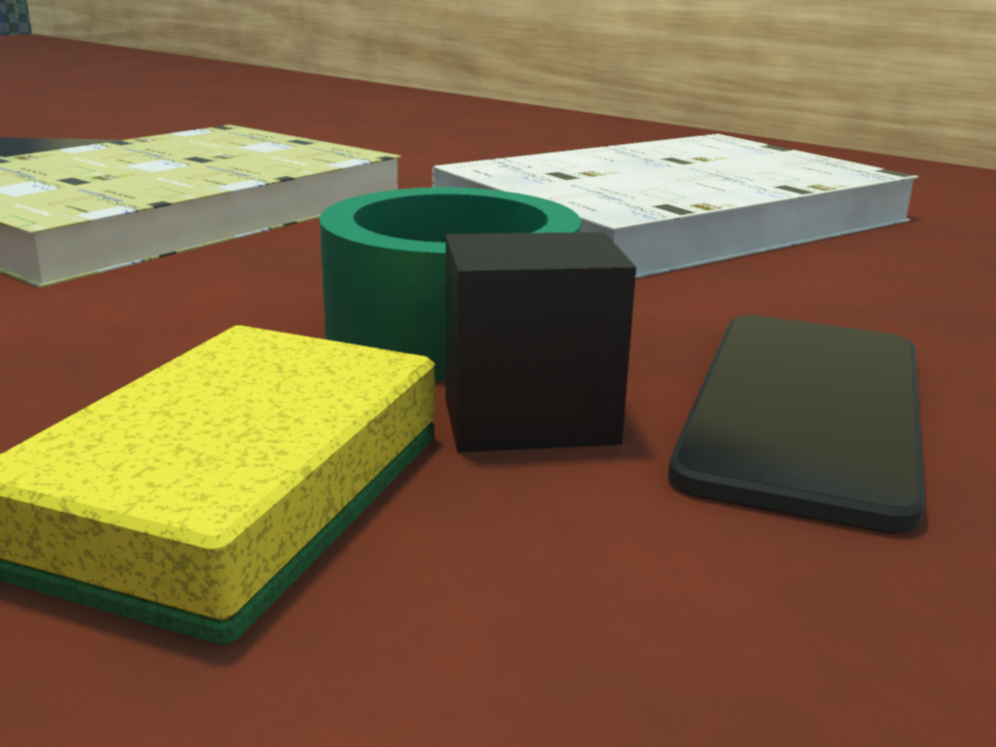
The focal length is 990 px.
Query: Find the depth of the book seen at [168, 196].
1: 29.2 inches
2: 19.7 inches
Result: 2
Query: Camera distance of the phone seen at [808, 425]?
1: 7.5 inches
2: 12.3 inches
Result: 2
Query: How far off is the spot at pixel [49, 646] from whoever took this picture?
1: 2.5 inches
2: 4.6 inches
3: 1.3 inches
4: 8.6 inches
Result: 4
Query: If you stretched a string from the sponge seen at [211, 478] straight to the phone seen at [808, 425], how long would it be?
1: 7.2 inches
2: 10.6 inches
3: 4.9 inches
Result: 1
